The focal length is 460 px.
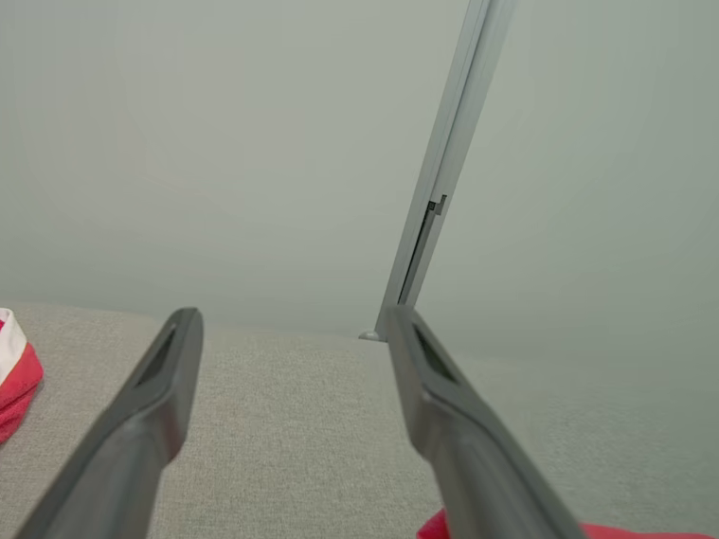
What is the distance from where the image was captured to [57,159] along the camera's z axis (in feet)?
2.071

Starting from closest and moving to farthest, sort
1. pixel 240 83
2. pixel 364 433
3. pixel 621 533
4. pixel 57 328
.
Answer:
pixel 621 533 < pixel 364 433 < pixel 57 328 < pixel 240 83

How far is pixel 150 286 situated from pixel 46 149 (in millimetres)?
252

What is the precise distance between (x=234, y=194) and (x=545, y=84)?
51.1 cm

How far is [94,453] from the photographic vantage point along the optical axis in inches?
2.42

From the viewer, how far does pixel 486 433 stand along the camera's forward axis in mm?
74

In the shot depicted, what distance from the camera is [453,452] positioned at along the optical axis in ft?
0.240

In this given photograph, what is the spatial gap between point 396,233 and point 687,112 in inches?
20.41

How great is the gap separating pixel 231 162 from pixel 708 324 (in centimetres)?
98.5

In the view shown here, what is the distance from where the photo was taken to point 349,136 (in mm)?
717

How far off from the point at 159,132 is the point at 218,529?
57.5cm

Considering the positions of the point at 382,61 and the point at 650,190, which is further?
the point at 650,190

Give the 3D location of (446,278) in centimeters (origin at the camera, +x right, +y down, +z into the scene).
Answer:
(15.3, 1.8, 85.9)

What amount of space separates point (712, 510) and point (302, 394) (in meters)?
0.337

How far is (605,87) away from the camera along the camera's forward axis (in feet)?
2.567

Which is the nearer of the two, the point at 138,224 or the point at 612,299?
the point at 138,224

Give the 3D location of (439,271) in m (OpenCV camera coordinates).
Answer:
(0.138, 0.004, 0.850)

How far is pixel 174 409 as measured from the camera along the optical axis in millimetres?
75

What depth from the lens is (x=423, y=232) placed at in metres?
0.821

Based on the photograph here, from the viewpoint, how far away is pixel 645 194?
867 millimetres

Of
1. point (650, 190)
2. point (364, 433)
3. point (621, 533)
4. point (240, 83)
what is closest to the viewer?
point (621, 533)

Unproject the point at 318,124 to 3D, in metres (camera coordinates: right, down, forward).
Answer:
(-0.062, -0.216, 0.701)

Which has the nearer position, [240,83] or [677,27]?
[240,83]
